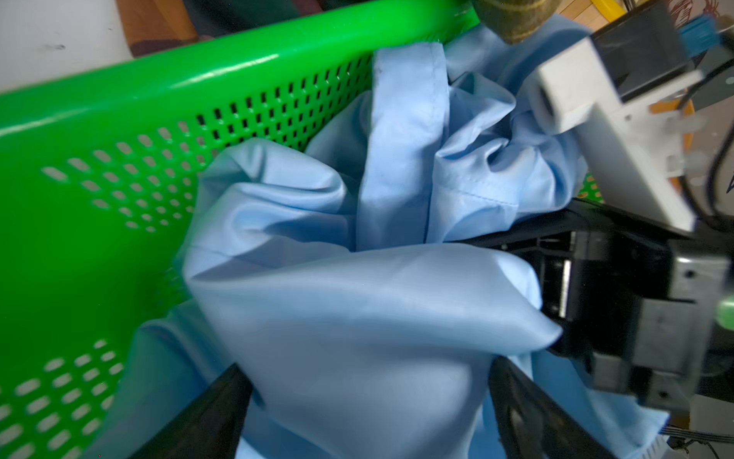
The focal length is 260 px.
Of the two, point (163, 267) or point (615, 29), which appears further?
point (163, 267)

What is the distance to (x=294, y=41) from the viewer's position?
11.1 cm

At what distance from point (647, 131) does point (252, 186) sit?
0.158m

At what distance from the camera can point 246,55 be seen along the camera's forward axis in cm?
10.3

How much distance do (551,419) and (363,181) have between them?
10.3 cm

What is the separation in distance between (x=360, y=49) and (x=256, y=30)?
0.171ft

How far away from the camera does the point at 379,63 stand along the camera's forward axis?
12.7 cm

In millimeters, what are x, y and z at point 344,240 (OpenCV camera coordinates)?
(-12, 5, 136)

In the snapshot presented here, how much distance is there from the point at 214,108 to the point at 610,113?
0.161 metres

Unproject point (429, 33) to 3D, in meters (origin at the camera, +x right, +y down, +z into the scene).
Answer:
(0.038, -0.111, 0.156)

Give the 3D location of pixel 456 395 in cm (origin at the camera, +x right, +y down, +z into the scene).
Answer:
(3.1, 5.3, 9.1)

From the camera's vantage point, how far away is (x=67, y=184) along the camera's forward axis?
0.096 meters

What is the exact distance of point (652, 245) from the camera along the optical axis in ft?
0.324

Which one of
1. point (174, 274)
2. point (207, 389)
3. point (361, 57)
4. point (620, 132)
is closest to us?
point (207, 389)

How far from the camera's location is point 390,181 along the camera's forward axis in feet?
0.426

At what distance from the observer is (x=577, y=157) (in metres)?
0.129

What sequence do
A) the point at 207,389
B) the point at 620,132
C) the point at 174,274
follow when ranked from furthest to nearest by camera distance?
the point at 174,274
the point at 620,132
the point at 207,389

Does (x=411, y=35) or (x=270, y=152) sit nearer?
(x=270, y=152)

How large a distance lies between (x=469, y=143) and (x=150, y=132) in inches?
5.33

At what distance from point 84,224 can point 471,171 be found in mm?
172

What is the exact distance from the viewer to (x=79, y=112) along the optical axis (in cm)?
8.3

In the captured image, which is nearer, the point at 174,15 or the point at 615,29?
the point at 615,29

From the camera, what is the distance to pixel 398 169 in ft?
0.425
